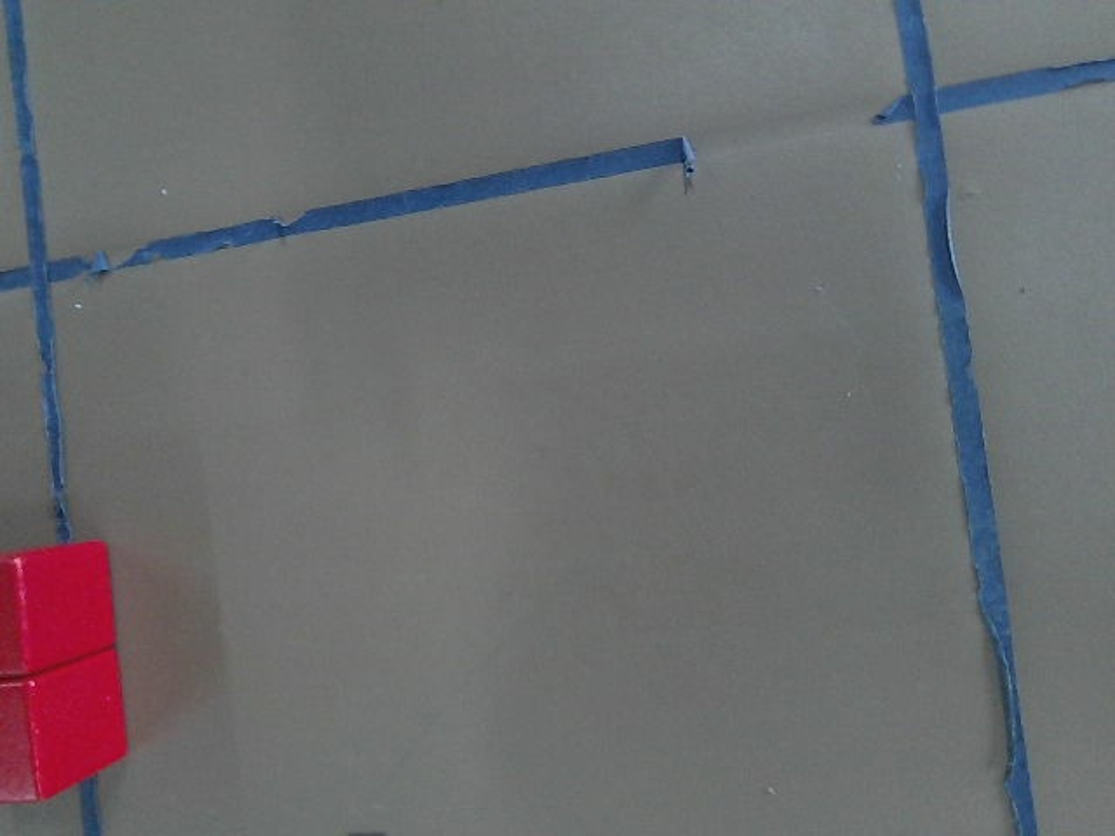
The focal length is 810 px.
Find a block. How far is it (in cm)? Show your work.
Pixel: (63, 730)
Edge pixels: (53, 670), (65, 788)
Size in the image = √((65 − 53)² + (788 − 670)²) = 119 px
Physical size ≈ 5.1 cm
Distance = focal length × physical size / size in the image = 810 × 5.1 / 119 = 34.7 cm
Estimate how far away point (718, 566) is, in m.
0.319
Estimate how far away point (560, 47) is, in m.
0.336
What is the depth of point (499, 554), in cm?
33.7
